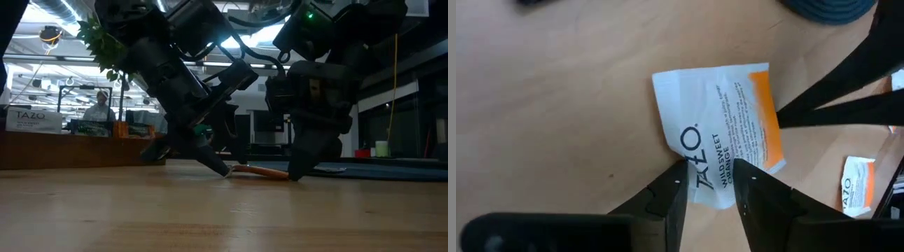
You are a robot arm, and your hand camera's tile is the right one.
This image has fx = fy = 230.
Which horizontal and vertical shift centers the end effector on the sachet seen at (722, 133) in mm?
Right 7 millimeters, then up 20 millimeters
